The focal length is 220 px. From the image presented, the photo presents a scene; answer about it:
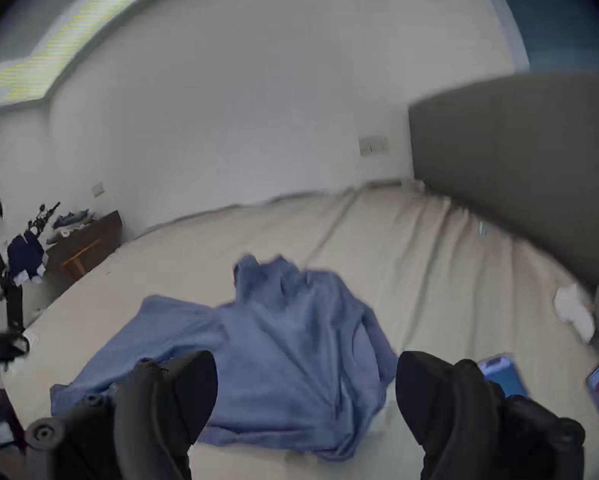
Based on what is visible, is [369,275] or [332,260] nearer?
[369,275]

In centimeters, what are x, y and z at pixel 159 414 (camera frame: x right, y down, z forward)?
(-4.5, 5.3, 4.4)

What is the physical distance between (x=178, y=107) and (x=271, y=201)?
0.92 metres

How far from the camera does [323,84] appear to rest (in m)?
1.07

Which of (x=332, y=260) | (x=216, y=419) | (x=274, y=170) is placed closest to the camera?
(x=216, y=419)

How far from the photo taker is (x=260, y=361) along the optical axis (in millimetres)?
288

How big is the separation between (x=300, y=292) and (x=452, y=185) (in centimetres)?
85.7

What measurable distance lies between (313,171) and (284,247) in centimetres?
79.1

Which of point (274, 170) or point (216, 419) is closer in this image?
point (216, 419)

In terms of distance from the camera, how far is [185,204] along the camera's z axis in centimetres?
141.4

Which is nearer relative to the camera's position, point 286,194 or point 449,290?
point 449,290

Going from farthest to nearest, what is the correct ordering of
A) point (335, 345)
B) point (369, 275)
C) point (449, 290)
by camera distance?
1. point (369, 275)
2. point (449, 290)
3. point (335, 345)

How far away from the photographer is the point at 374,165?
1.26 metres

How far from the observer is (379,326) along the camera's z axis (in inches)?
12.25

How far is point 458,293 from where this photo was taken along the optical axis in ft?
1.09

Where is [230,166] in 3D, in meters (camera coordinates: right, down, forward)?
(-0.437, -0.474, 1.307)

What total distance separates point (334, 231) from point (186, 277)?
1.603 feet

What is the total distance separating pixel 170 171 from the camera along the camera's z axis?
1318 mm

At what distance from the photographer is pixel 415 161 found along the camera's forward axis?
1.15 metres

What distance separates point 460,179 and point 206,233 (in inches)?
45.31

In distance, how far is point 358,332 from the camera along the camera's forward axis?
0.30 m

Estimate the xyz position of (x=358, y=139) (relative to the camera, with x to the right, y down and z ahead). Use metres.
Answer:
(0.352, -0.615, 1.201)

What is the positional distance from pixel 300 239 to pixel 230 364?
46.2cm
